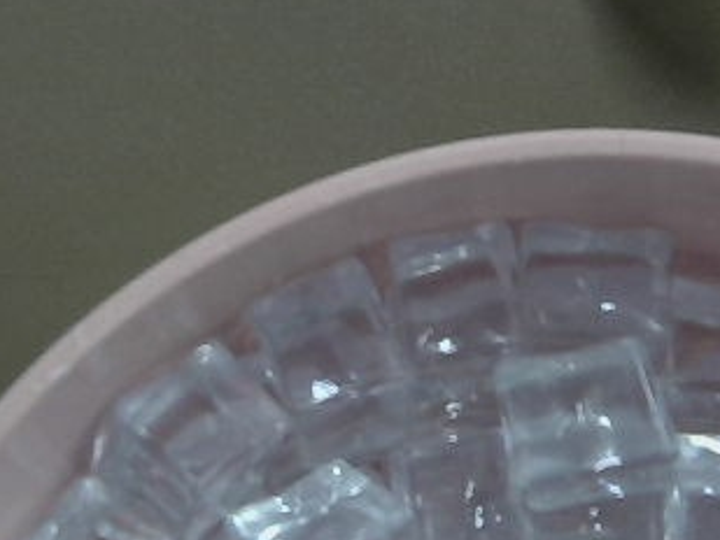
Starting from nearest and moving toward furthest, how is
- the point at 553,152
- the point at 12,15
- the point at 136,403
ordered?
the point at 553,152 < the point at 136,403 < the point at 12,15

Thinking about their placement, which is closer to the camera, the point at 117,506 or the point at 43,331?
the point at 117,506

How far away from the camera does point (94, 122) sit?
0.23 m

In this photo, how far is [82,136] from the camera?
232 mm

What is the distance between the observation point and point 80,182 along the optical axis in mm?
233

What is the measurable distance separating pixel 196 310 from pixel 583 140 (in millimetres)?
57

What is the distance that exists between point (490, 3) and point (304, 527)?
0.12 meters

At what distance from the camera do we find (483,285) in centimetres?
17.5

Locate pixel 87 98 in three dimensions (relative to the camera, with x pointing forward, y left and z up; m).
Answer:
(0.232, 0.059, 0.037)

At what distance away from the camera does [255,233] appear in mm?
133

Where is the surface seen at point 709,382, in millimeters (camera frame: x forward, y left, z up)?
(176, -57, -18)

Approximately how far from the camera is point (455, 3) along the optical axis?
0.762ft

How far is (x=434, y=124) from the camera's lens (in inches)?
9.16

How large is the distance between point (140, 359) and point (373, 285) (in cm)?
4.0

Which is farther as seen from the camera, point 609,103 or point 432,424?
point 609,103

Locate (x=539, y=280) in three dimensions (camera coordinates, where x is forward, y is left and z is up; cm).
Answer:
(17.6, -2.9, -0.2)

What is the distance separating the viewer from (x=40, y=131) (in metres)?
0.23

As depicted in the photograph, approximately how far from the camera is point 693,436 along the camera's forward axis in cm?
17.5

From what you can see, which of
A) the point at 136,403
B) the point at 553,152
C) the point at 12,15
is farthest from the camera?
the point at 12,15

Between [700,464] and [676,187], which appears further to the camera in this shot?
[700,464]

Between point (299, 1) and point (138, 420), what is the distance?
107mm

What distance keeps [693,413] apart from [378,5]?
110 millimetres
